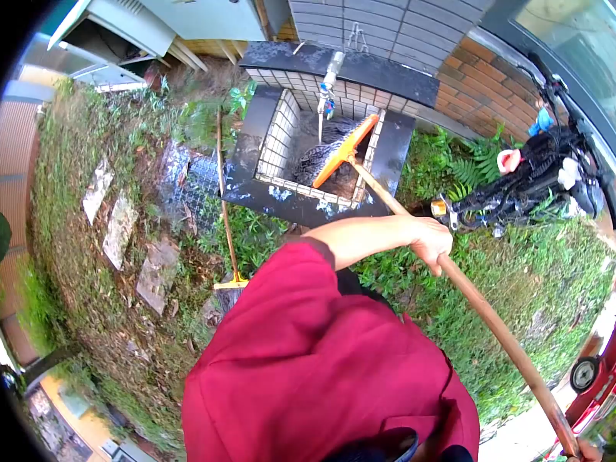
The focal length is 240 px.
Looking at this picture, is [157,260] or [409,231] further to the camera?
[157,260]

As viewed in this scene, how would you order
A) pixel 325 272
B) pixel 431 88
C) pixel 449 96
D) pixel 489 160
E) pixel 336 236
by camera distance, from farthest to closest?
pixel 489 160 > pixel 449 96 > pixel 431 88 > pixel 336 236 > pixel 325 272

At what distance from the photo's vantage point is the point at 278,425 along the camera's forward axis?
0.105m

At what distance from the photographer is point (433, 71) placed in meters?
0.538

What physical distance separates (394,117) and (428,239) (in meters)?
0.559

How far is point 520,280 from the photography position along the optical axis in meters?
1.093

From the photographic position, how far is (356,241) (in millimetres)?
358

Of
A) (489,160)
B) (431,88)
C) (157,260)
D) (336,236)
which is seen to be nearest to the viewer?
(336,236)

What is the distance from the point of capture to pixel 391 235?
374 mm

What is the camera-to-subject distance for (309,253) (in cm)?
28.6

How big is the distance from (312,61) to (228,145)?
2.711 ft

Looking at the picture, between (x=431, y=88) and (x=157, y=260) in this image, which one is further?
(x=157, y=260)

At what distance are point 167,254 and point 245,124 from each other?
3.586 ft

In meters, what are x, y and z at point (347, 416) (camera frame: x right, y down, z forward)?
(0.024, 0.135, 0.132)

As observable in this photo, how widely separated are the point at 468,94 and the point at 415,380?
96.8 centimetres

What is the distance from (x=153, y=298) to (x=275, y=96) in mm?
1674

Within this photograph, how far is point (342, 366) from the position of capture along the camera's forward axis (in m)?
0.166

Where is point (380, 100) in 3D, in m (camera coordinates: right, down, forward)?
(0.230, -0.443, 0.683)

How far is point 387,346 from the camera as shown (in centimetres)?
20.7

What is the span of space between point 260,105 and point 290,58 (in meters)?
0.241

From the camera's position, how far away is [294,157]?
1.104 meters

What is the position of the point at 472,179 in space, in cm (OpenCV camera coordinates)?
(83.1, -27.2, 97.7)
